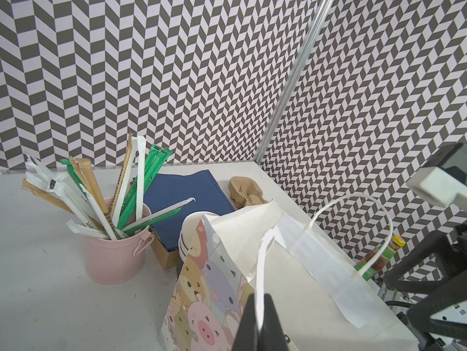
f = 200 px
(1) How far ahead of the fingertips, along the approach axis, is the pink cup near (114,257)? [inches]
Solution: 6.9 inches
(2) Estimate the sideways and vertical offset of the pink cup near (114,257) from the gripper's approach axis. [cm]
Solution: left 22.0 centimeters, down 15.0 centimeters
